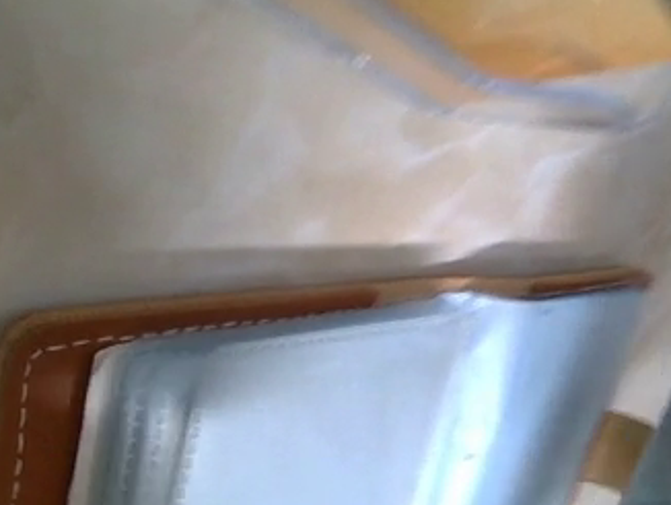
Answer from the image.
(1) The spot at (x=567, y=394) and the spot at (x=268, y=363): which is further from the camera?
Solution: The more distant is the spot at (x=567, y=394).
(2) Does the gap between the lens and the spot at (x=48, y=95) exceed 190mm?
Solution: no
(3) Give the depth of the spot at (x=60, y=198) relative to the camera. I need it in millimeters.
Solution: About 85mm.
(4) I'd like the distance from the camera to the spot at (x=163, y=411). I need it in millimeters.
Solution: The spot at (x=163, y=411) sits about 90mm away.
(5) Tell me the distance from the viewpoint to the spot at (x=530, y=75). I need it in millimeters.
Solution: Its depth is about 106mm.
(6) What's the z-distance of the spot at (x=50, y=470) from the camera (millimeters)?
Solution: It's about 89mm away.
